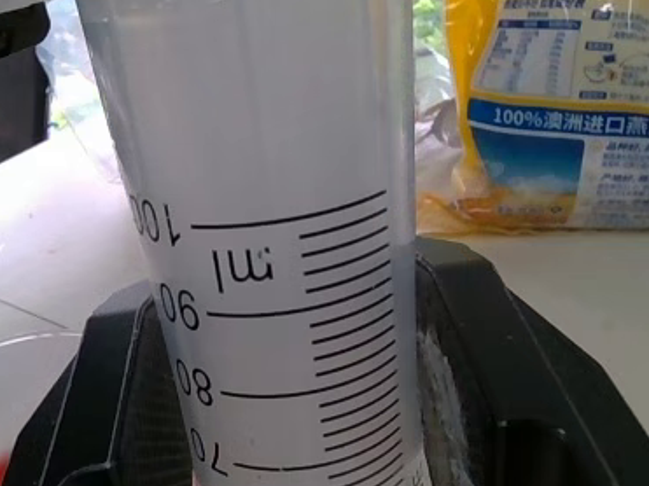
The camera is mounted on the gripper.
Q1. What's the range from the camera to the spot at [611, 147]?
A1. 0.359 m

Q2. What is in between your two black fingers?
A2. A clear tube with measurement marks

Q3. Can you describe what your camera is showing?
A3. A translucent plastic tube with upside-down ml markings stands between black gripper fingers, with a yellow and blue food package on a pale surface behind it.

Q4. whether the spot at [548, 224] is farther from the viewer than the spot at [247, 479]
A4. yep

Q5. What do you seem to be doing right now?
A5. I seem to be gripping or about to grip a clear, graduated plastic cylinder.

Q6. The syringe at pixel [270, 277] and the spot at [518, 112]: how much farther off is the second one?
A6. 0.296 m

